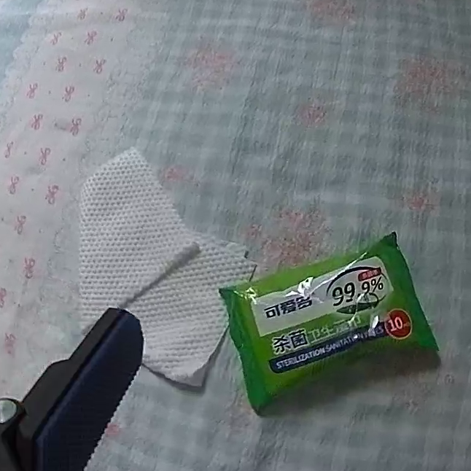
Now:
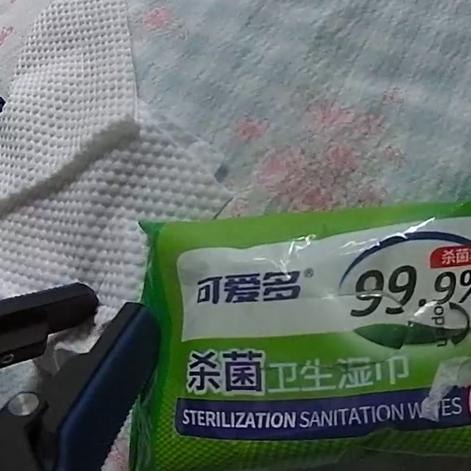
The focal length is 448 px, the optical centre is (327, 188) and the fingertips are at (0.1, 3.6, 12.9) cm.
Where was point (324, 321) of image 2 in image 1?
[324, 311]
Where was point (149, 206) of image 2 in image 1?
[215, 280]
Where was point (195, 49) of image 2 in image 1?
[208, 192]
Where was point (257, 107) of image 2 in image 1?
[254, 219]
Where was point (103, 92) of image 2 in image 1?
[166, 231]
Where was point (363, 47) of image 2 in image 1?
[297, 174]
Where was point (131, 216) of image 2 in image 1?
[207, 288]
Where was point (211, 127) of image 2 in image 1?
[234, 234]
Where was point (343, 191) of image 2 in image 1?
[308, 252]
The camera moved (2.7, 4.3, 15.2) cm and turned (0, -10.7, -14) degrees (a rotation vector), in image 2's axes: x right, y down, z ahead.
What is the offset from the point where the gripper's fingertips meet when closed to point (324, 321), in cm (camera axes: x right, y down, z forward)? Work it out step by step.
Same point in image 1: (324, 311)
Lens distortion: small
Corrected for the turn = (324, 311) rotated by (0, 10.7, 14) degrees = (377, 318)
Parallax in x = 377 - 324 = 53 px
Pixels from centre = 377 - 327 = 50 px
Depth = (focal length · move right - pixels from centre · move ahead) / parallax = (448 · 2.7 - 50 · 15.2) / 53 = (1209.6 - 760) / 53 = 449.6 / 53 = 8.5 cm
Right of the camera = (x - centre x) · depth / focal length = (324 - 327) · 8.5 / 448 = -0.1 cm
Down from the camera = (y - centre y) · depth / focal length = (321 - 188) · 8.5 / 448 = 2.5 cm
Offset = (right, down, depth) - fingertips = (-0.1, 2.5, 8.5) - (0.1, 3.6, 12.9) = (-0.2, -1.1, -4.4) cm
Between the fingers? no
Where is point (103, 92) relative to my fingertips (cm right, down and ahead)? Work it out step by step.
Same point in image 1: (166, 231)
Lens distortion: too large to triangulate
Depth by eye ≈ 15.3 cm
Right of the camera ≈ -8.6 cm
Down from the camera ≈ -3.7 cm
Offset = (right, down, depth) - fingertips = (-8.6, -3.7, 15.3) - (0.1, 3.6, 12.9) = (-8.7, -7.3, 2.4) cm
Between the fingers? no
